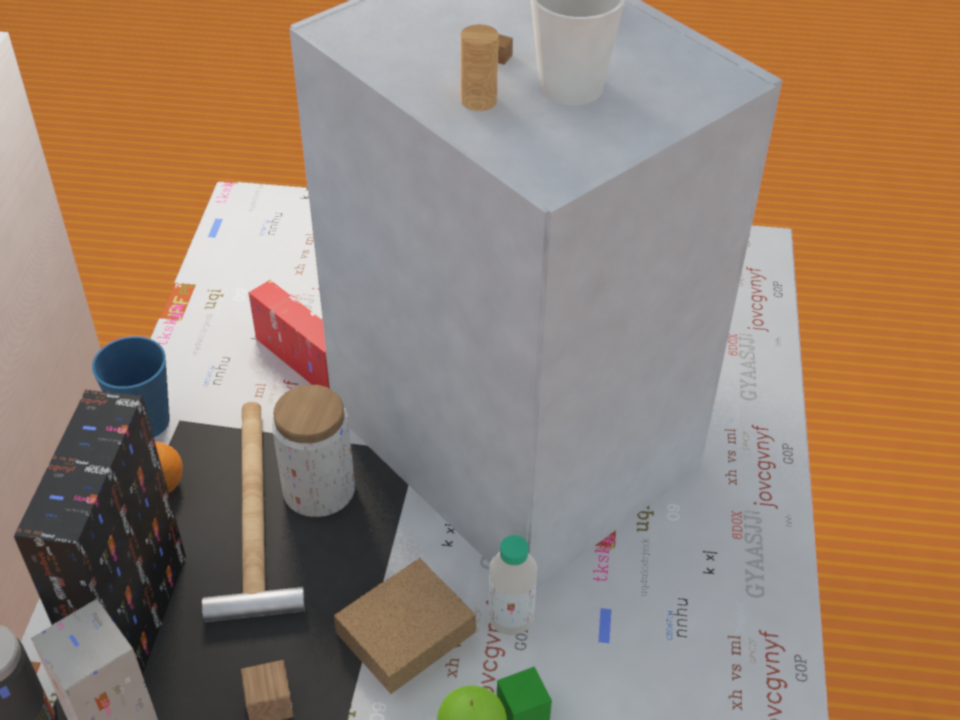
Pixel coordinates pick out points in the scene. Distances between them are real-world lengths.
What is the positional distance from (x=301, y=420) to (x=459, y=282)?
0.314 m

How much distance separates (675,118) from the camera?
3.720 ft

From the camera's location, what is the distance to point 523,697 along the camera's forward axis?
4.280 ft

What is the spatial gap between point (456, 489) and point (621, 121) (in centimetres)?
50.2

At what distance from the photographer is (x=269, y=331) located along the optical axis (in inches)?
65.91

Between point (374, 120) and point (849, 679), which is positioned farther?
point (849, 679)

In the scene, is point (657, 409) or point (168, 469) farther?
point (168, 469)

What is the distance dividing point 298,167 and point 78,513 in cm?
230.7

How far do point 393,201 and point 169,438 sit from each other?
53.9 centimetres

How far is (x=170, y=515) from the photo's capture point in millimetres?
1400

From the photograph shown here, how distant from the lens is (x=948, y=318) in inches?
118.05

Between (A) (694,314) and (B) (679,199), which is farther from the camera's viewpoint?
(A) (694,314)

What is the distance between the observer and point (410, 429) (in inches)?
57.70

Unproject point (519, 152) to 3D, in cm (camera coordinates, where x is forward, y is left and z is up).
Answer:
(109.7, -3.4, 17.9)

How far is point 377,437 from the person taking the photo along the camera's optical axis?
1.556m

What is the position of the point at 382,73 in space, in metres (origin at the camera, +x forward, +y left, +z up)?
(1.179, 0.091, 0.266)

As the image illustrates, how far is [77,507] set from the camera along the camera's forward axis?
3.857 ft

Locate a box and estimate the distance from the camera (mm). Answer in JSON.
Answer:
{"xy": [290, 331], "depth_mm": 1625}
